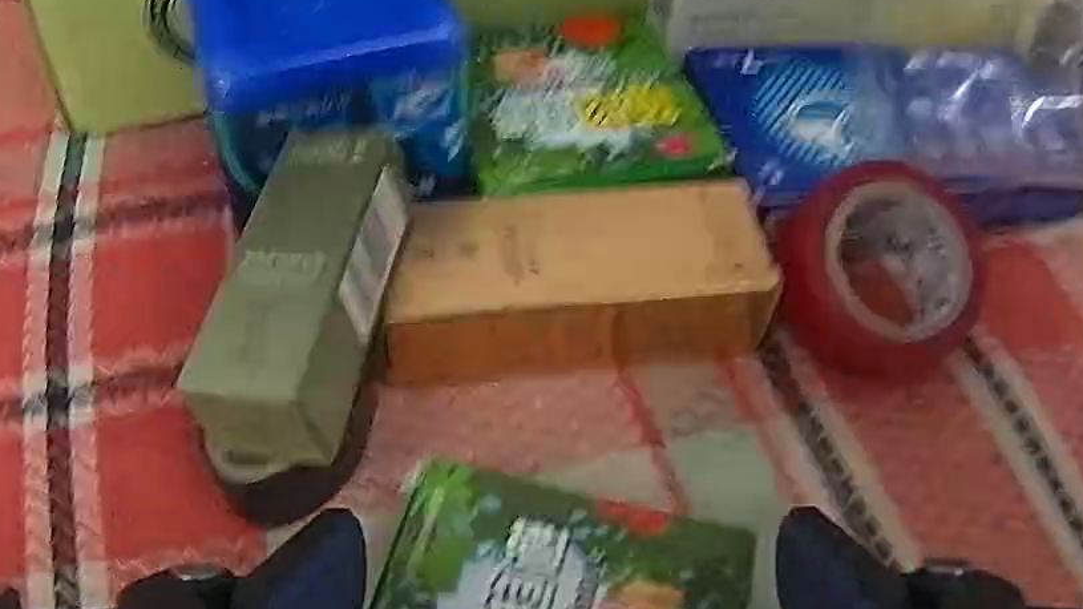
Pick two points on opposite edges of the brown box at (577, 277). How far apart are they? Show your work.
Physical size ≈ 3.7 cm
Edges: (570, 194), (586, 364)
Size in the image = √((586 − 570)² + (364 − 194)²) = 171 px
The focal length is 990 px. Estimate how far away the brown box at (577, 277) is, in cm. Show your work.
Depth = focal length × physical size / size in the image = 990 × 3.7 / 171 = 21.4 cm
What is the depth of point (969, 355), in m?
0.225
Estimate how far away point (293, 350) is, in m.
0.160
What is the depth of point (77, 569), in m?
0.171
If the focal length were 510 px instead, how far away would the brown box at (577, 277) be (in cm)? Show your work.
Depth = focal length × physical size / size in the image = 510 × 3.7 / 171 = 11.0 cm
